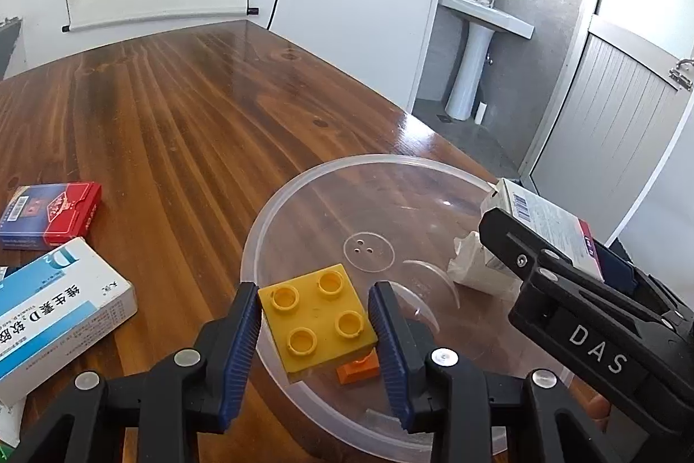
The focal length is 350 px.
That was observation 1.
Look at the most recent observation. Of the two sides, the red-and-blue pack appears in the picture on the left.
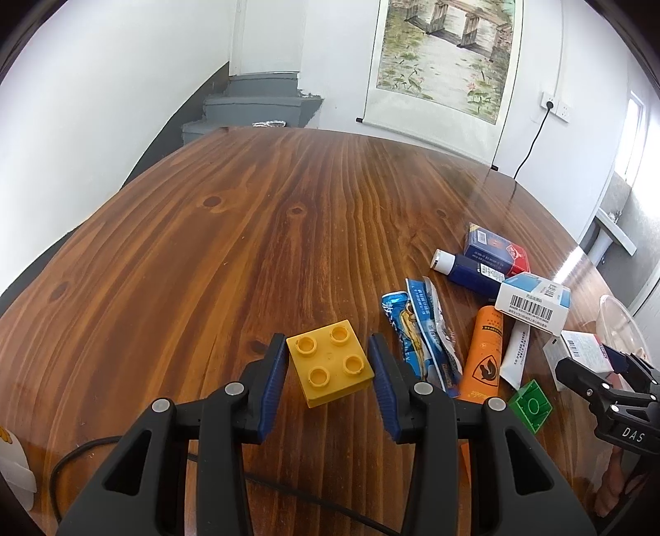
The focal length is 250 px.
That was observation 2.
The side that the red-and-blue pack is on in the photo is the right.
